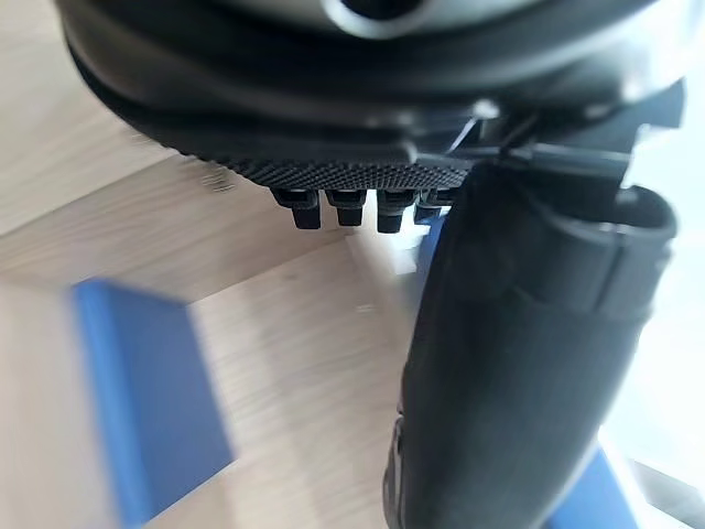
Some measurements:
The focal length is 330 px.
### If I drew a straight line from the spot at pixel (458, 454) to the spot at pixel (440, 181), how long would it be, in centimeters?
It comes to 6.0 centimeters.

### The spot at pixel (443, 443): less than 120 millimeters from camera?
yep

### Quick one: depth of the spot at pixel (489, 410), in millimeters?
57 millimeters.

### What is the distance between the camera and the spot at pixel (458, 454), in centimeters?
That's 6.3 centimeters.

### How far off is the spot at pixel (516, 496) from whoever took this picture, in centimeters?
Estimated at 6.1 centimeters.

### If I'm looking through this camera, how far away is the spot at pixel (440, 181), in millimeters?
Around 80 millimeters.

